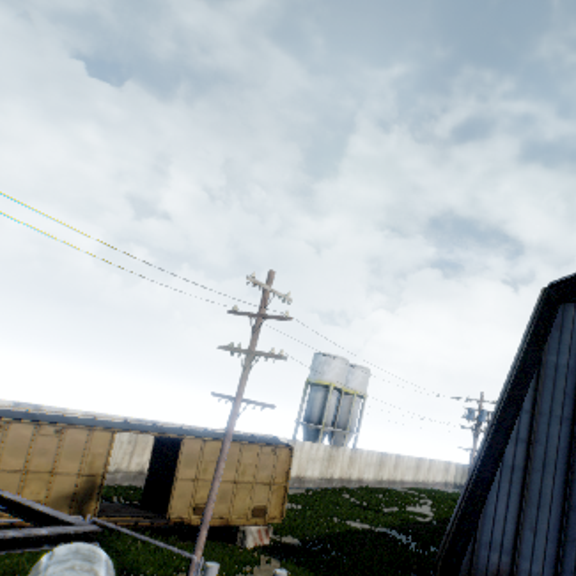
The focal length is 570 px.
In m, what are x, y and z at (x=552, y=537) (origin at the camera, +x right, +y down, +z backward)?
(8.08, 7.64, -16.09)

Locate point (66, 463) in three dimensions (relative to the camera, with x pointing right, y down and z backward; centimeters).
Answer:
(-749, 623, -2176)

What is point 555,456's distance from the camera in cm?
1669

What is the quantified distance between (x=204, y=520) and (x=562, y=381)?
457 inches

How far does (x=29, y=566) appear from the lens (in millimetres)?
16971

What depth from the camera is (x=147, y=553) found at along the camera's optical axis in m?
19.8

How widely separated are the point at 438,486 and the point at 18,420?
212 ft

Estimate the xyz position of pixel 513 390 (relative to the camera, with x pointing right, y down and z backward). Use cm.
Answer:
(765, 350, -1803)

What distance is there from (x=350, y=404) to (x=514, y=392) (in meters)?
49.4

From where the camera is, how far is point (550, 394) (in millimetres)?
17312

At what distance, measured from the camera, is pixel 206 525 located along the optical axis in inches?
631

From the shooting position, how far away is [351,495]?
48444 mm

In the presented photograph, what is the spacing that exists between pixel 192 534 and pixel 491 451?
46.0ft

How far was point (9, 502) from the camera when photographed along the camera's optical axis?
8906mm

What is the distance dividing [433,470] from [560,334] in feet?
196

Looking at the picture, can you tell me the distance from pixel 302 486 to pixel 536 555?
32554mm

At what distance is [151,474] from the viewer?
26.2 metres

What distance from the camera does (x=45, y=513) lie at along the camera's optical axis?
327 inches
